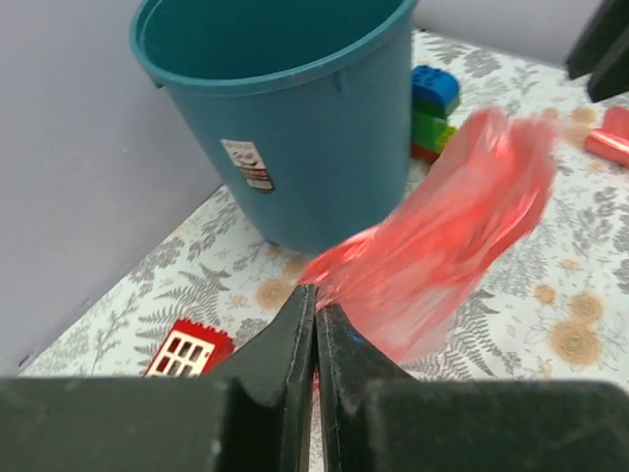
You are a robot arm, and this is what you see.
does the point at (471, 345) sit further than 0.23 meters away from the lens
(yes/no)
yes
